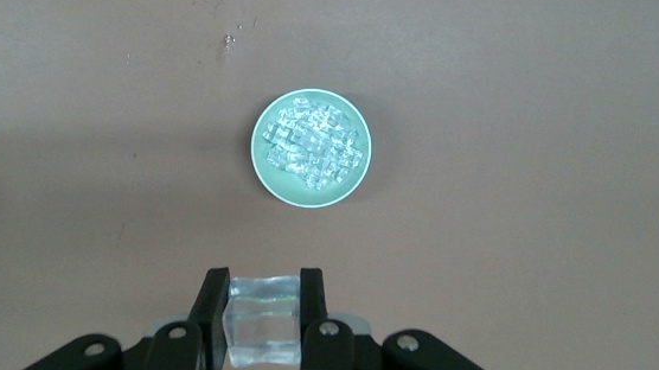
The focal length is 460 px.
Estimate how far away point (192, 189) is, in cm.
57.5
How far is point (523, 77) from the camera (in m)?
0.551
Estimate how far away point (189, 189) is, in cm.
57.5
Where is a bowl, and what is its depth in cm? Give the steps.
Position in the image: (285, 184)
Opposite edges: (251, 148), (370, 148)
Size in the image = 370 − 251 = 119 px
True size ≈ 13.7 cm
Distance from the camera = focal length × true size ÷ size in the image = 460 × 13.7 ÷ 119 = 53.0 cm
